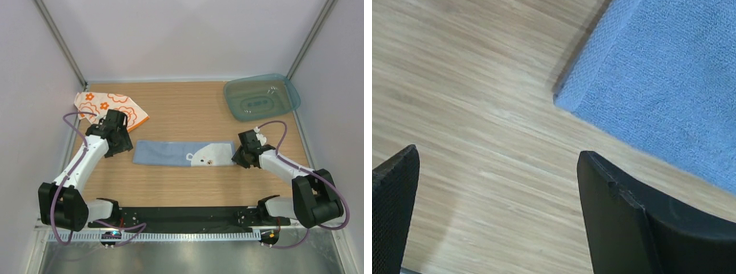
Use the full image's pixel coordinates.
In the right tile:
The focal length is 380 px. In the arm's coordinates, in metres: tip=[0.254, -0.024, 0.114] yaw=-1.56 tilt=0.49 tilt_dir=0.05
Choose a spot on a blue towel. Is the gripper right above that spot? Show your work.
Blue towel: at (711, 78)
Spot straight below the gripper: (507, 75)
Offset right in the image ~ 0.132 m
Offset up in the image ~ 0.000 m
Image right, in the arm's axes = (cos(yaw), sin(yaw)) = (cos(-1.56), sin(-1.56)) = (0.011, -1.000)
Image up, in the arm's axes = (-sin(yaw), cos(yaw)) = (1.000, 0.011)
Move = offset right * image right + offset up * image up = 0.132 * (0.011, -1.000) + 0.000 * (1.000, 0.011) = (0.001, -0.132) m
Target = tip + move = (0.254, -0.024) + (0.001, -0.132) = (0.255, -0.156) m
Distance to move = sqrt(0.001**2 + (-0.132)**2) = 0.132 m
Lined up (within 0.02 m)? 0.132 >= 0.02, so no
